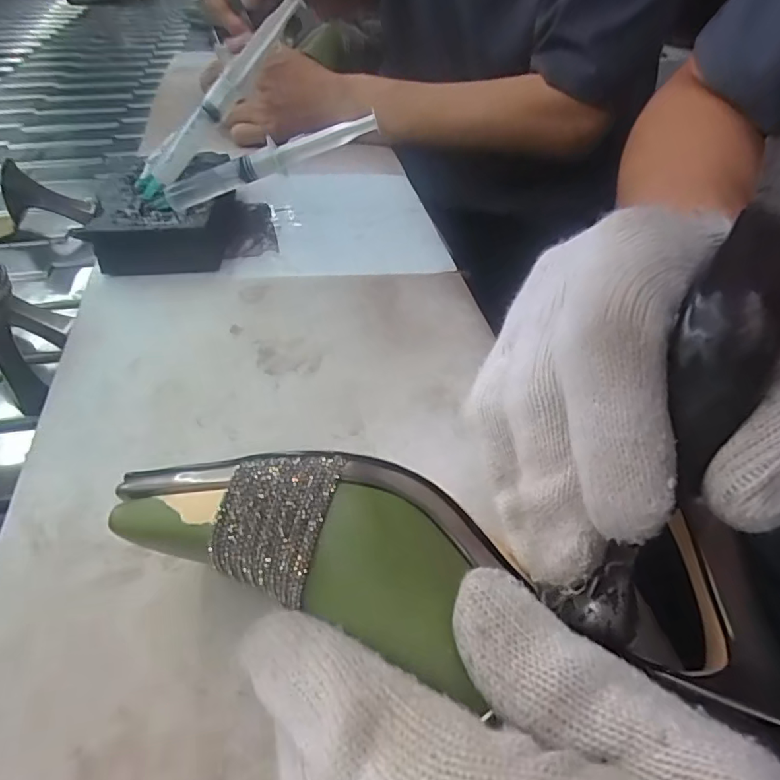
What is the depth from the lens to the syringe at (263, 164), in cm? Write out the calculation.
Edges: (150, 206), (374, 116)
Actual size across the view ≈ 15.9 cm
Size in pixels = sqrt((374 - 150)^2 + (206 - 116)^2) = 241 px
Focal length ≈ 530 px
Distance = focal length * actual size / size in pixels = 530 * 15.9 / 241 = 35.0 cm
